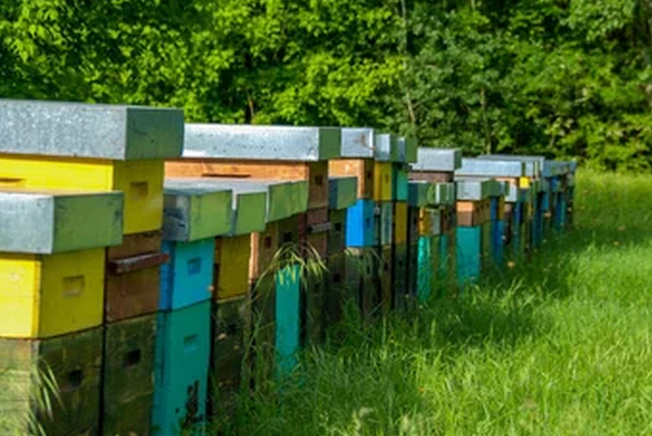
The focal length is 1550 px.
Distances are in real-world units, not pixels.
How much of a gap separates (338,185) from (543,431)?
225 centimetres

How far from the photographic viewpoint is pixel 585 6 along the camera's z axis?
1137 inches

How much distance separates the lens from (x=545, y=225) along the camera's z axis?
57.6ft

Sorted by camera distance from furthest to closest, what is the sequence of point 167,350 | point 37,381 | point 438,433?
point 438,433 → point 167,350 → point 37,381

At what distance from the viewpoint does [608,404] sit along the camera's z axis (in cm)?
586

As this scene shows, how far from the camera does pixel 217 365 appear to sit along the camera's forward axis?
16.5 feet

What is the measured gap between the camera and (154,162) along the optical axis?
14.2 ft

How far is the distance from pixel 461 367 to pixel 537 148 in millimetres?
30200

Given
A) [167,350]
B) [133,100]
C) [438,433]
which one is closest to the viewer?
[167,350]

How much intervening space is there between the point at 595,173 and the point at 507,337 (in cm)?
2359

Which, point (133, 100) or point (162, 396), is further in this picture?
point (133, 100)

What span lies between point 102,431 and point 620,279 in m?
8.13

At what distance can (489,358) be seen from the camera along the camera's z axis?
6.86 meters

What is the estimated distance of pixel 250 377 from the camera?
220 inches

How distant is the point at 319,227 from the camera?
6.81m

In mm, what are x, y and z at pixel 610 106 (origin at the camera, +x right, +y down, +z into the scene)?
(6400, -2500, 35063)

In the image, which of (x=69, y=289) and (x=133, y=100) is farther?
(x=133, y=100)

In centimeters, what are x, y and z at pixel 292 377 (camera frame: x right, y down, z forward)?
(-13, 61, 592)

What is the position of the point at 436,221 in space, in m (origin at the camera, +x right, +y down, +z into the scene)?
(0.72, 0.03, 10.17)

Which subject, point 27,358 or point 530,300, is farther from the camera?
point 530,300

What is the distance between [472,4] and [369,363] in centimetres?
2768

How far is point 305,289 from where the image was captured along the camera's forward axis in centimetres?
655

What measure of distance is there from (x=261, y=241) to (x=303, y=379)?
0.61m
